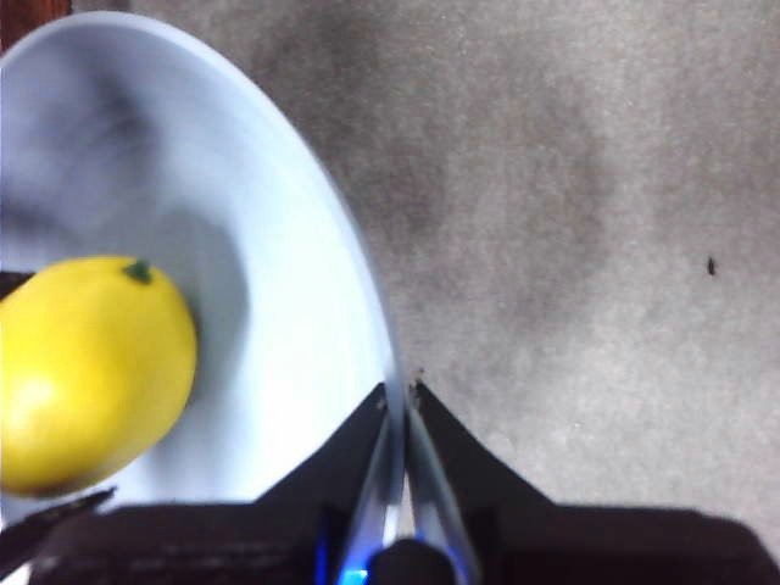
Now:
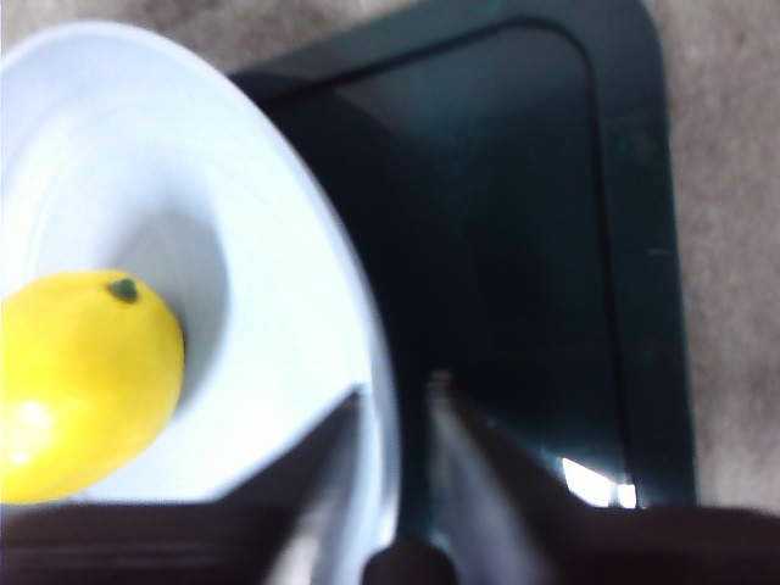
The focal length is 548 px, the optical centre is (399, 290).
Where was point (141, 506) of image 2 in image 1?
on the gripper
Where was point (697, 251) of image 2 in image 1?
out of view
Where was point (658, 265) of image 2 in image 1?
out of view
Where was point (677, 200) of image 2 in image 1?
out of view
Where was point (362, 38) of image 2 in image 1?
out of view
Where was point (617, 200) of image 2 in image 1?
out of view
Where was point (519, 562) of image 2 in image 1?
on the gripper
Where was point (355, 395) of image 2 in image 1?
on the gripper
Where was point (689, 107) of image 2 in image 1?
out of view
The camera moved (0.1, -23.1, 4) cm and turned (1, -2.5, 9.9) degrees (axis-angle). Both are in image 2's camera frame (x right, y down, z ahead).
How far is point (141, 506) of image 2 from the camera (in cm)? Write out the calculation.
Same point in image 1: it moves with the camera, so can't triangulate
Depth ≈ 5.8 cm
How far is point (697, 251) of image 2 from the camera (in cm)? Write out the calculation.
Same point in image 1: out of view, so can't triangulate
Depth ≈ 11.1 cm
